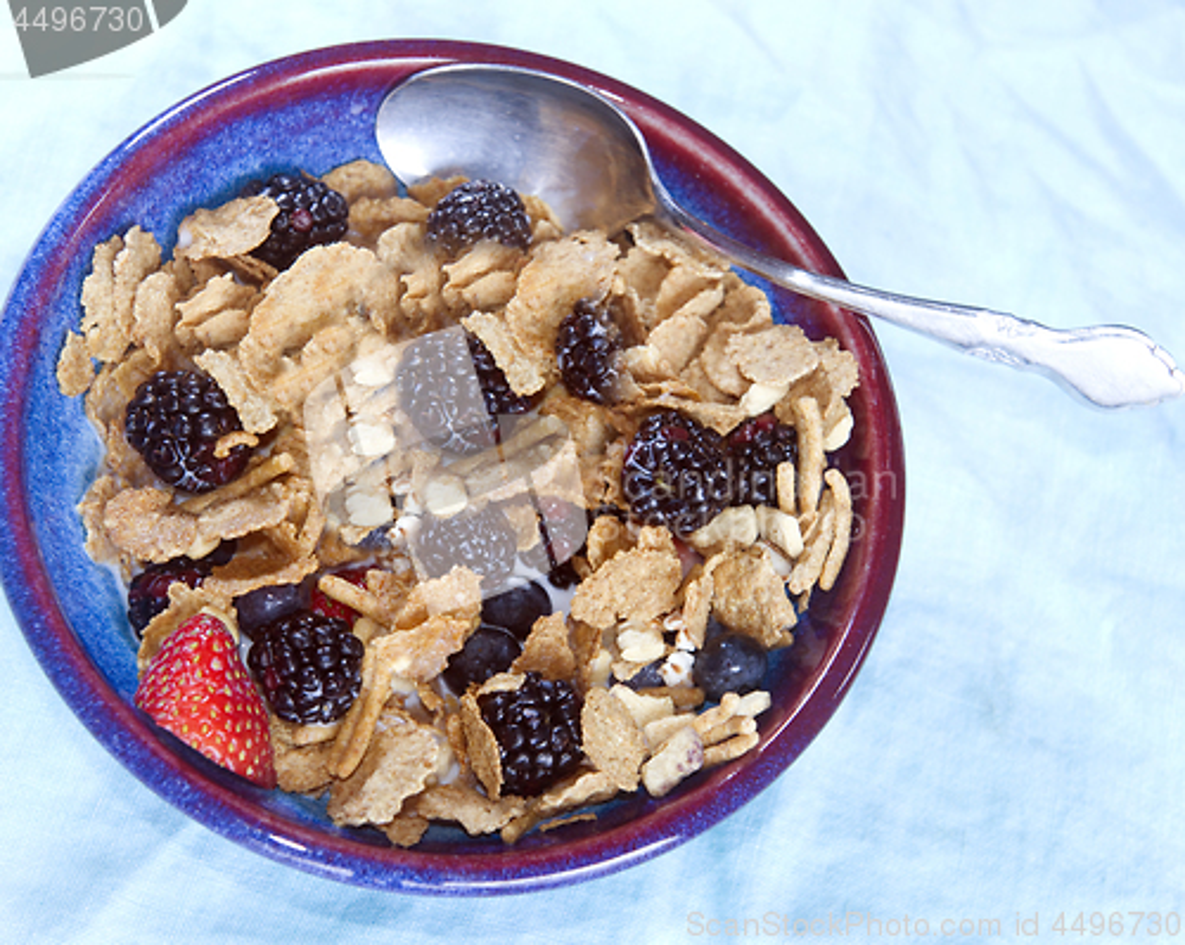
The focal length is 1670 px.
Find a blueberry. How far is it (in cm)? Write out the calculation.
Pixel: (482, 657)
Endpoints: (446, 680), (513, 635)
Apparent size = sqrt((513 - 446)**2 + (680 - 635)**2) = 81 px
Actual size ~ 1.5 cm
Distance = focal length * actual size / apparent size = 1670 * 1.5 / 81 = 30.9 cm
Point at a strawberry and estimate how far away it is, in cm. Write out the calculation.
Pixel: (209, 699)
Endpoints: (169, 635), (266, 787)
Apparent size = sqrt((266 - 169)**2 + (787 - 635)**2) = 180 px
Actual size ~ 3.1 cm
Distance = focal length * actual size / apparent size = 1670 * 3.1 / 180 = 28.8 cm
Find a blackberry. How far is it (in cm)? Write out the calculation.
Pixel: (456, 391)
Endpoints: (413, 342), (496, 441)
Apparent size = sqrt((496 - 413)**2 + (441 - 342)**2) = 129 px
Actual size ~ 2.4 cm
Distance = focal length * actual size / apparent size = 1670 * 2.4 / 129 = 31.1 cm
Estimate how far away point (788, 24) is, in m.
0.405
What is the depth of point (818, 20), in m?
0.406
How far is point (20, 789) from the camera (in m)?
0.338
